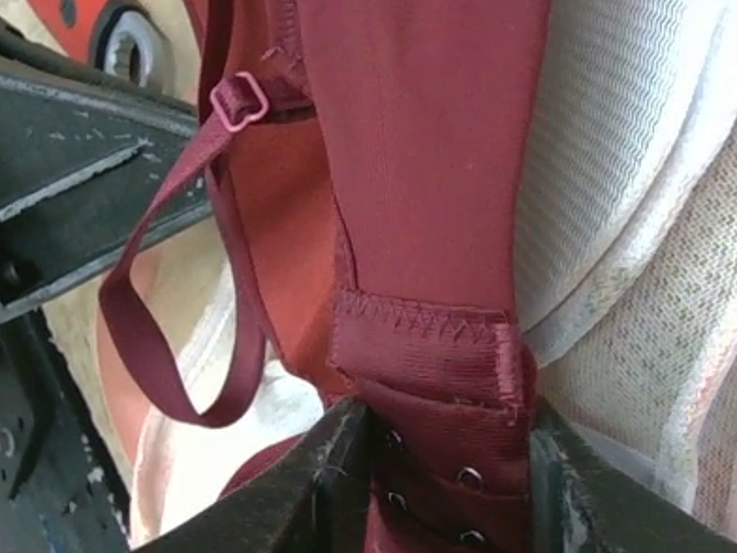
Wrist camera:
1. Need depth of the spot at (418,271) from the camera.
approx. 5.0 in
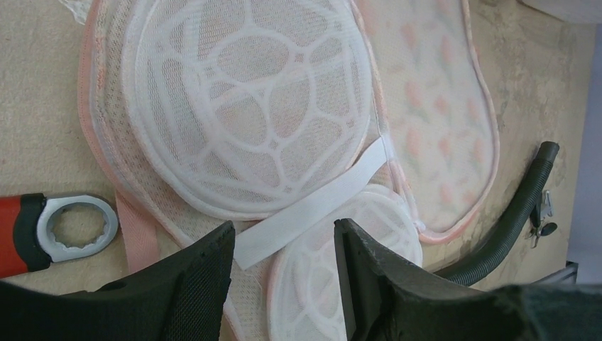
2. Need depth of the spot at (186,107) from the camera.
approx. 6.5 in
